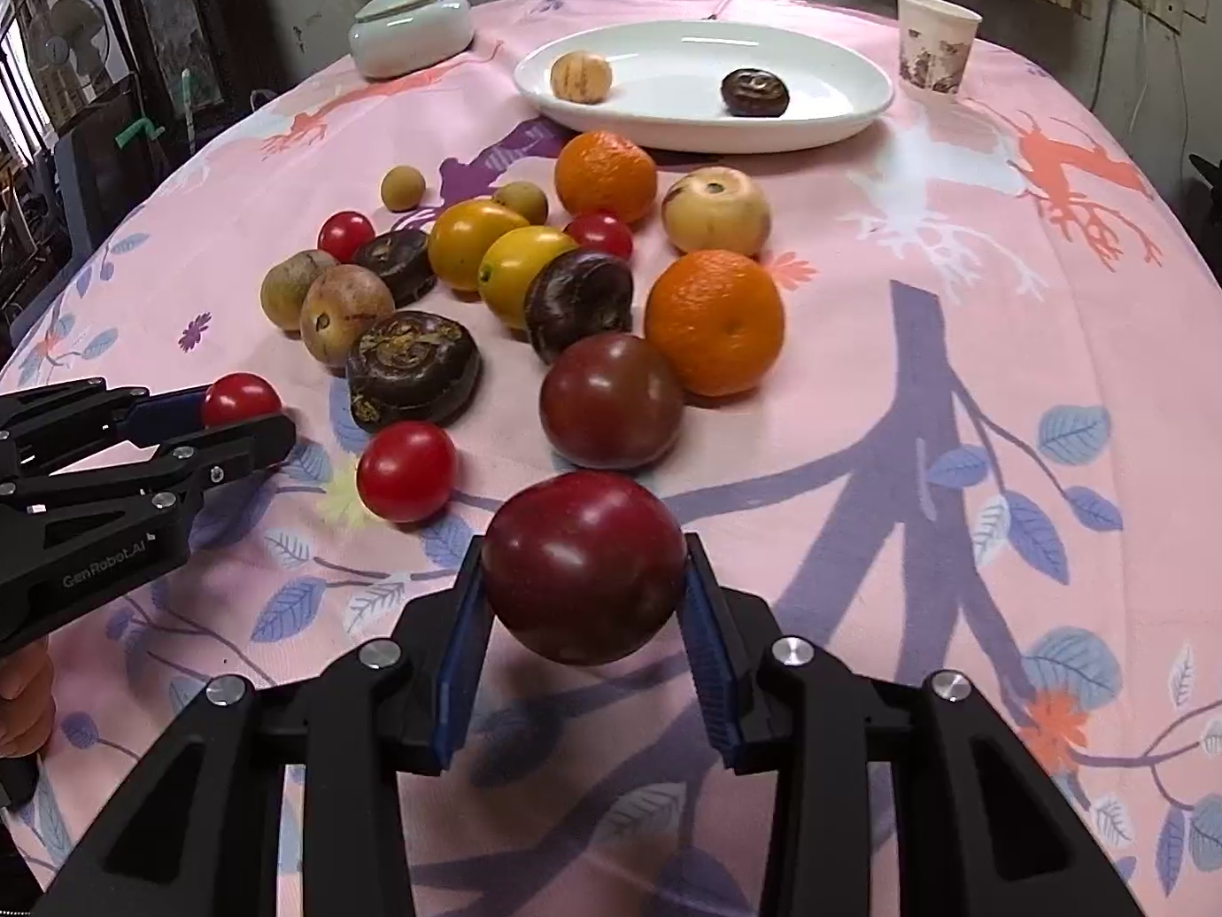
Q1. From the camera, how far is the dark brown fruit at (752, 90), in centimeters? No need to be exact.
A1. 28 centimeters.

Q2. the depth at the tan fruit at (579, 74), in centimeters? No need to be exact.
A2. 30 centimeters.

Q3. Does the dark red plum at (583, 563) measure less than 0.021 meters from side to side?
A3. No.

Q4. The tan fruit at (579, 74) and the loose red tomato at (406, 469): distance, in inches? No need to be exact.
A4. 11 inches.

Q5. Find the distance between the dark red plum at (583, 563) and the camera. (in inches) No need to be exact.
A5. 4 inches.

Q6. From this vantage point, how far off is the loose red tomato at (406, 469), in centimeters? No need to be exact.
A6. 15 centimeters.

